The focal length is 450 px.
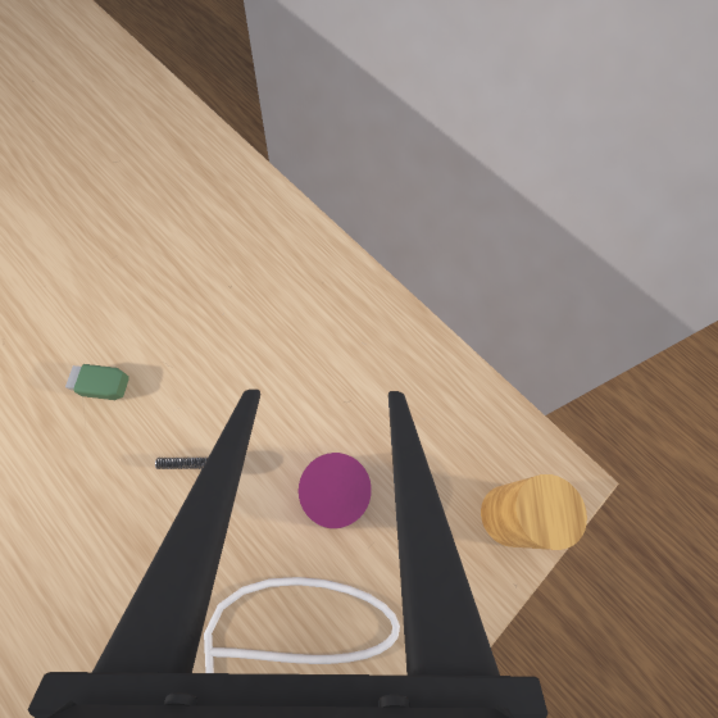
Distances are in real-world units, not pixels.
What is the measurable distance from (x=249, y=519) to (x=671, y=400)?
1.384m

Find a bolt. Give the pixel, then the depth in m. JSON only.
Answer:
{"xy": [180, 463], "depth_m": 0.367}

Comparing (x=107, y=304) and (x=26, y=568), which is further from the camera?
(x=107, y=304)

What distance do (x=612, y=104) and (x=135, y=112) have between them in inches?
21.29

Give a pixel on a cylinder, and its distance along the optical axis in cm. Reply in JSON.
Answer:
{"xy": [335, 490], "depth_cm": 35.3}

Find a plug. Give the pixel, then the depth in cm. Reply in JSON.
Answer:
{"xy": [98, 381], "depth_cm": 38.2}

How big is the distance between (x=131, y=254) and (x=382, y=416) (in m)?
0.294

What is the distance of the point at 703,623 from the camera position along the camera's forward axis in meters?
1.114

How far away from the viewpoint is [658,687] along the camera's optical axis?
1058mm

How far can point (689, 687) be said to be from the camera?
106.2cm

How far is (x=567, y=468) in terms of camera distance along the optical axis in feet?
1.307

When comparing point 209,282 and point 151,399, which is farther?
point 209,282

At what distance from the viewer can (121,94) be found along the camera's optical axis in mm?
524

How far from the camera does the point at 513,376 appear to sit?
41.06 inches

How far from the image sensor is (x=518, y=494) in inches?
12.29

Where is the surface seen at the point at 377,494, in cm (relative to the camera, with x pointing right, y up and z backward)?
(1.6, -11.4, -38.1)

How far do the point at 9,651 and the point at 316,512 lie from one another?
0.238m

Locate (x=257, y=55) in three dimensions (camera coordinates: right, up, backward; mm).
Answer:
(-220, 653, -976)

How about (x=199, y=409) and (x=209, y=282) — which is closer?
(x=199, y=409)

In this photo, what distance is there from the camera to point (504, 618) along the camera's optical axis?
0.353 m
